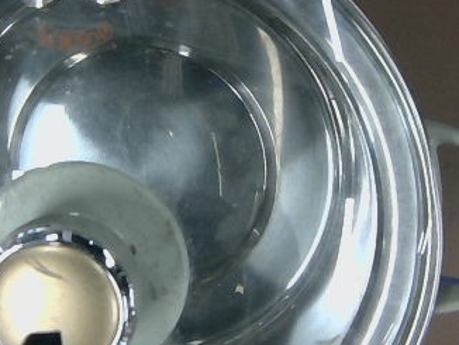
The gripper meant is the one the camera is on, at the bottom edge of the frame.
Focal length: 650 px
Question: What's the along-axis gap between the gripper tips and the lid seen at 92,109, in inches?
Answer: Looks like 6.4 inches.

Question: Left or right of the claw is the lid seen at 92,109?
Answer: Confirmed: left.

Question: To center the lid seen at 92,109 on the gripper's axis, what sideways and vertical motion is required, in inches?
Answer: Move 2.7 inches left and 1.5 inches up.

